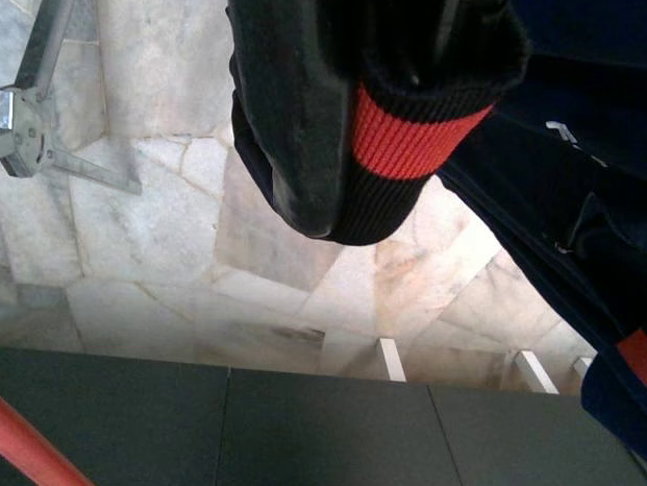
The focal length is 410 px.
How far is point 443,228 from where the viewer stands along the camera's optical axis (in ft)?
2.896

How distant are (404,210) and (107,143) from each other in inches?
30.85

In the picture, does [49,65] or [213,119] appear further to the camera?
[213,119]

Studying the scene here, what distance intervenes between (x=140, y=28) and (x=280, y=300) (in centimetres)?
58.7

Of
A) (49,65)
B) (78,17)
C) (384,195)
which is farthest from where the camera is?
(78,17)

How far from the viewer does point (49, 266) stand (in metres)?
0.857

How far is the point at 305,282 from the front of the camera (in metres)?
0.933

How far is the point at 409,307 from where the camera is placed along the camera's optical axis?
99.6 centimetres

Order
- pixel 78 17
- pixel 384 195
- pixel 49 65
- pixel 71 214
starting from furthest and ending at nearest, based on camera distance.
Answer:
1. pixel 71 214
2. pixel 78 17
3. pixel 49 65
4. pixel 384 195

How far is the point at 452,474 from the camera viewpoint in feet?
2.198

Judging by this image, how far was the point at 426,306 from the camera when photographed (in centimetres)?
99.8

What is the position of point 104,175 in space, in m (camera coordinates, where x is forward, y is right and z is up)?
(0.640, -0.336, 0.103)

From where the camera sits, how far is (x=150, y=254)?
0.863 metres

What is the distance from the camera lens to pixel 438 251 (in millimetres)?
913

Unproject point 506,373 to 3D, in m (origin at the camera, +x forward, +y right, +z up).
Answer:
(1.161, 0.520, -0.371)

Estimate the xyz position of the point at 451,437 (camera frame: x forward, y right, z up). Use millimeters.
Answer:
(740, 232, -353)

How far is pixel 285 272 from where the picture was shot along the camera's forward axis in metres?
0.917

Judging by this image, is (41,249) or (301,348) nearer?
(41,249)

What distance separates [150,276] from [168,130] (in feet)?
1.083

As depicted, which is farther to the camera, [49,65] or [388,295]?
[388,295]

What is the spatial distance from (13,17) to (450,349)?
110.5 cm

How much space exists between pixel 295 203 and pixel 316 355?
3.352 ft

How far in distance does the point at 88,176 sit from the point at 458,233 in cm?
69.7
